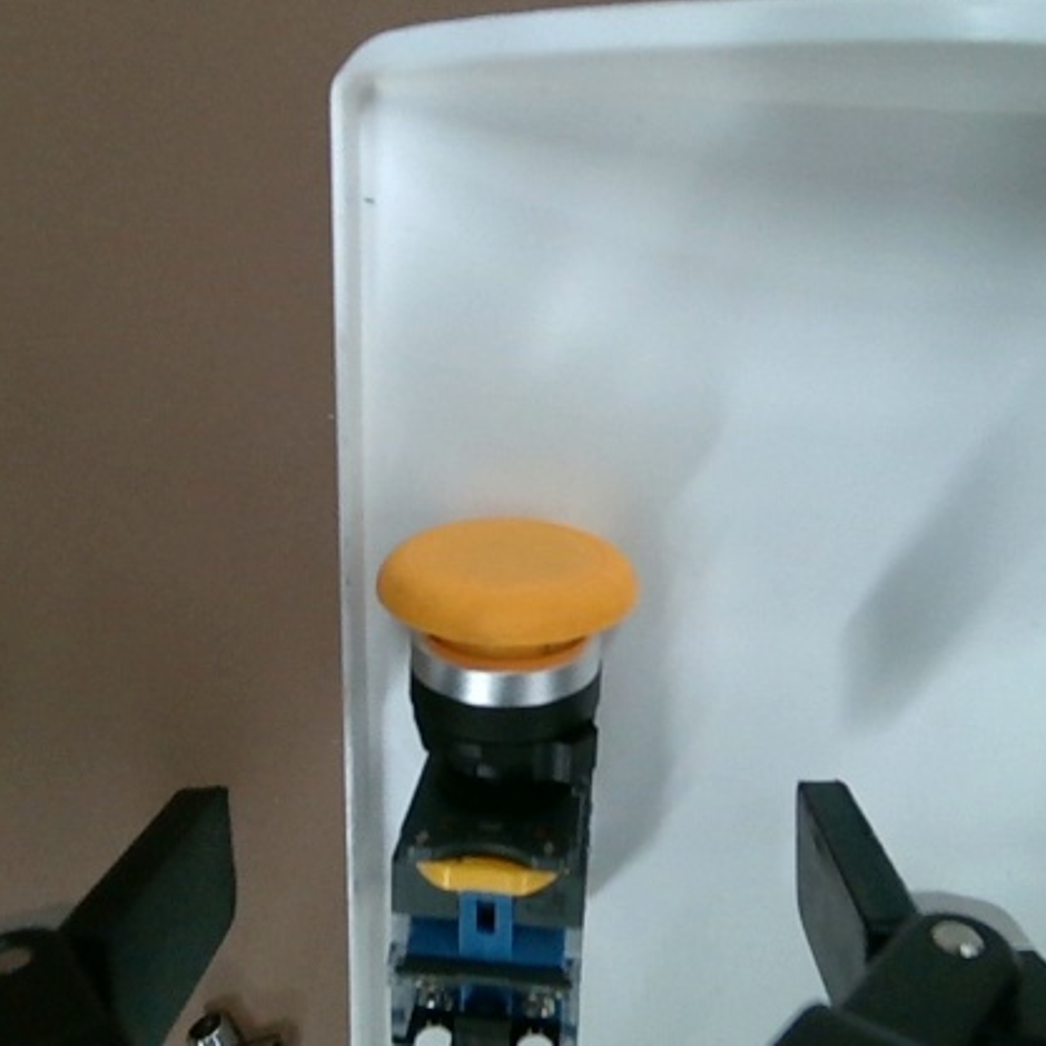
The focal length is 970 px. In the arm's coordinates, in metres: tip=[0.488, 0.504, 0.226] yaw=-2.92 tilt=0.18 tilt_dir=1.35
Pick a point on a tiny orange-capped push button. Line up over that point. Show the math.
Tiny orange-capped push button: at (507, 708)
Going straight down, the gripper lands at: (514, 801)
Offset right in the picture ≈ 0.002 m
Offset up in the picture ≈ 0.025 m
Picture right, in the arm's axes = (cos(yaw), sin(yaw)) = (cos(-2.92), sin(-2.92)) = (-0.976, -0.220)
Picture up, in the arm's axes = (-sin(yaw), cos(yaw)) = (0.220, -0.976)
Move = offset right · picture right + offset up · picture up = 0.002 · (-0.976, -0.220) + 0.025 · (0.220, -0.976) = (0.004, -0.025) m
Target = tip + move = (0.488, 0.504) + (0.004, -0.025) = (0.492, 0.479) m
Distance to move = √(0.004² + (-0.025)²) = 0.025 m
Lined up before moving (within 0.02 m)? 0.025 ≥ 0.02, so no
